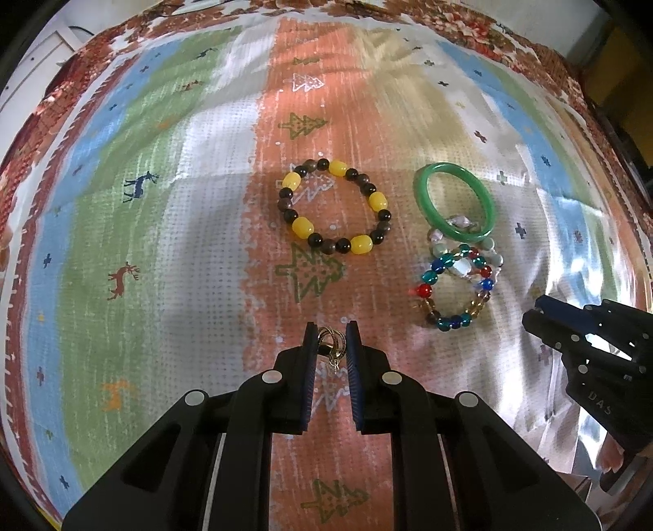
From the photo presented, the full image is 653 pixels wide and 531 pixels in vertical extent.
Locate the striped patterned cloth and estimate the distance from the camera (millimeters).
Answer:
(171, 228), 150 millimeters

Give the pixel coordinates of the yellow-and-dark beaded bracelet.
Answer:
[335,212]

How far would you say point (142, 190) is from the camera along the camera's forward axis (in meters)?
0.156

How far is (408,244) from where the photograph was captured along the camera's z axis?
167 millimetres

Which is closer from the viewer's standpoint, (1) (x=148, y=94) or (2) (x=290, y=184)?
(2) (x=290, y=184)

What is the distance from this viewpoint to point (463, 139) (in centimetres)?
20.6

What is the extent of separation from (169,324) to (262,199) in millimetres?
104

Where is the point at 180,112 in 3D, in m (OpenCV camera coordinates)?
(-0.157, -0.164, 0.188)

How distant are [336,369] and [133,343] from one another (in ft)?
0.443

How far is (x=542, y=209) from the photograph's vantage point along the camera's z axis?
0.195 m

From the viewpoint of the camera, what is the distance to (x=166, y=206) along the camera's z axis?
0.508 feet

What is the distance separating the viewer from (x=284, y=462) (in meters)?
0.113

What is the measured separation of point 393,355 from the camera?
0.143 metres

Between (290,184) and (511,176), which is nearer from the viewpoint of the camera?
(290,184)

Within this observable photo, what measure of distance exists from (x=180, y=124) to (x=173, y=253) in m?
0.137

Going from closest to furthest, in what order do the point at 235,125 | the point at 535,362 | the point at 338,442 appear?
the point at 338,442
the point at 535,362
the point at 235,125

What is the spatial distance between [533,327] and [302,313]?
163 millimetres

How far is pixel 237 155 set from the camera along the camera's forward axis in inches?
6.90

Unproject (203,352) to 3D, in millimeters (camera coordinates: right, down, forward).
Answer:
(-75, 49, 128)
